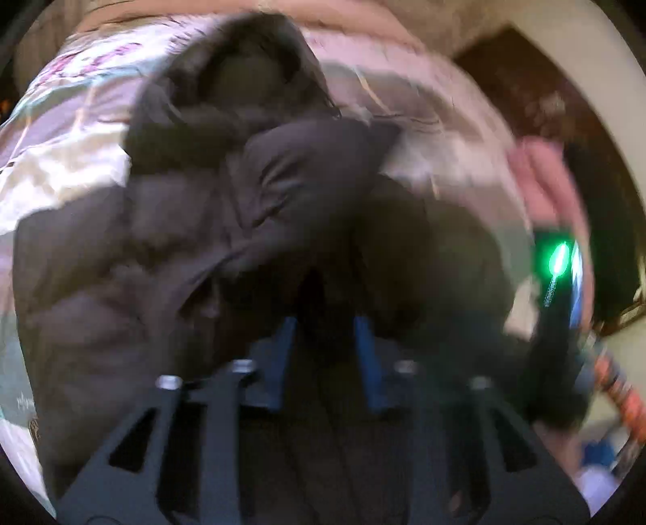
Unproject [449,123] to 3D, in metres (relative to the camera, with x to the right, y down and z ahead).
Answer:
(0.415, -0.449, 0.651)

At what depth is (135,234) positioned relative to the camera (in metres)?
0.18

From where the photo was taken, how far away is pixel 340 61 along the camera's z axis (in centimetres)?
58.2

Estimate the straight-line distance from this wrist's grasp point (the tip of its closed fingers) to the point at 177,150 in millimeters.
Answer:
227

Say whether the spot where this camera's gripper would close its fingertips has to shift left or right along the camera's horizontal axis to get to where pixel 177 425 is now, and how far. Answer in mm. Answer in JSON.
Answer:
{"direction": "left", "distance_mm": 43}

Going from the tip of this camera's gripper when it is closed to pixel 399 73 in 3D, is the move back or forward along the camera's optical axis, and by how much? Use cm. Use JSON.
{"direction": "forward", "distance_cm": 54.9}

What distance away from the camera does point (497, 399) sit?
0.188 ft

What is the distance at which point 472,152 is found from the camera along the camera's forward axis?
64.2 cm

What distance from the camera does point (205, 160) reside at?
0.22m

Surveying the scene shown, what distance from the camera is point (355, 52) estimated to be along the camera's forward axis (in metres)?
0.64

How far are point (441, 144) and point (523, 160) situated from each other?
0.32 metres

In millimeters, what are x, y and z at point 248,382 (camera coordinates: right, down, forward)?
(-26, 43, 77)

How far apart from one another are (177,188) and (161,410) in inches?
8.26

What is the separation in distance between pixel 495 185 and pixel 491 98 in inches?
29.01

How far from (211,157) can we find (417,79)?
90.4 centimetres

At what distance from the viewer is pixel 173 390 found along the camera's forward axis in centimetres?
6.4

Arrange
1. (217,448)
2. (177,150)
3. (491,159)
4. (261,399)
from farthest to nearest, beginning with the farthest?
(491,159), (177,150), (261,399), (217,448)

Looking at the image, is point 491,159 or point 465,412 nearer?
point 465,412

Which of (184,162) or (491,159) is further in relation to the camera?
(491,159)

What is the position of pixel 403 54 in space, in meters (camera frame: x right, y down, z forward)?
(0.368, -0.938, 0.799)

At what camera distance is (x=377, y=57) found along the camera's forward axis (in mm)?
683

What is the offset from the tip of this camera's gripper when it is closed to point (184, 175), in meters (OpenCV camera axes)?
(-0.139, -0.120, 0.081)

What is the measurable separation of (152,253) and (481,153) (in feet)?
3.01

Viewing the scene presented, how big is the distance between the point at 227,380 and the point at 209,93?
0.31 m

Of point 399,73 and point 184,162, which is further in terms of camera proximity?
point 399,73

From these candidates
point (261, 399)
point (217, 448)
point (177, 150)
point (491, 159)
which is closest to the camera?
point (217, 448)

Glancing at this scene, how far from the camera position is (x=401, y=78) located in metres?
0.67
